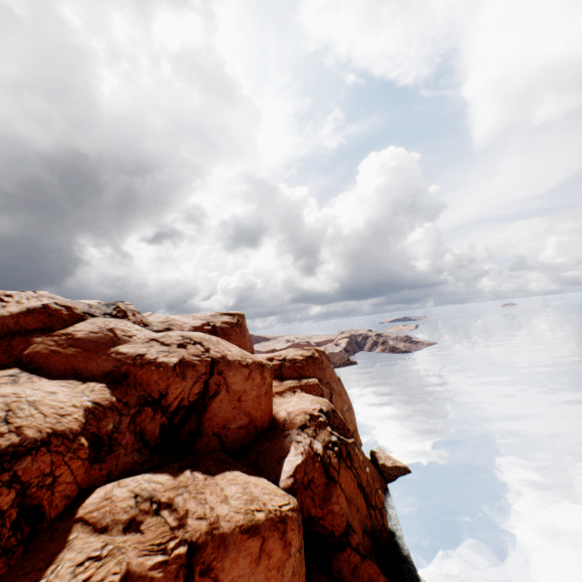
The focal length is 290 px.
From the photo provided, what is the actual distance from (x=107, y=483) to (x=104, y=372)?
29.5ft

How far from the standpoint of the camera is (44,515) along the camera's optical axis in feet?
51.2

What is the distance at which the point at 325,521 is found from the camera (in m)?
24.6

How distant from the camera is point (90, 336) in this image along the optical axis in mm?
27047

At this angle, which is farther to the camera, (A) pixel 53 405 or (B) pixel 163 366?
(B) pixel 163 366

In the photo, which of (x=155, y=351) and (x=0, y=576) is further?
(x=155, y=351)

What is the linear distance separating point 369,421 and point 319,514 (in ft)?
149

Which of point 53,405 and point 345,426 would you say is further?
point 345,426

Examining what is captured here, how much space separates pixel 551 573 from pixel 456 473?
1649 cm

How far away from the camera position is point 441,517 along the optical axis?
116 ft

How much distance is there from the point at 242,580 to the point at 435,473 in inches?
1500

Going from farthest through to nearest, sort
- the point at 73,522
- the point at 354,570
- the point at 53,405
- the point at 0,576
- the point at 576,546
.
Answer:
the point at 576,546, the point at 354,570, the point at 53,405, the point at 73,522, the point at 0,576

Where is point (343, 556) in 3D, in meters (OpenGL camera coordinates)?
(4.39, -22.34, -24.44)

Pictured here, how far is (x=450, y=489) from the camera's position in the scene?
40031 millimetres

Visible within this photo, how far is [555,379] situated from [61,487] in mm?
102197

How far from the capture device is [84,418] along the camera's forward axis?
1977 cm

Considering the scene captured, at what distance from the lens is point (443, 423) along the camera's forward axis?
6019 cm

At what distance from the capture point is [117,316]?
31750 millimetres

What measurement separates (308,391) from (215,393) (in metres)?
21.6

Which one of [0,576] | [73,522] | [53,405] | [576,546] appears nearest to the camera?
[0,576]

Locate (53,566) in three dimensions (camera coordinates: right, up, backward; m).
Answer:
(-11.40, -13.18, -13.95)

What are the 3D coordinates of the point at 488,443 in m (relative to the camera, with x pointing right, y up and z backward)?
(34.18, -26.32, -50.28)

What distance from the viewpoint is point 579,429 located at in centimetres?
5056
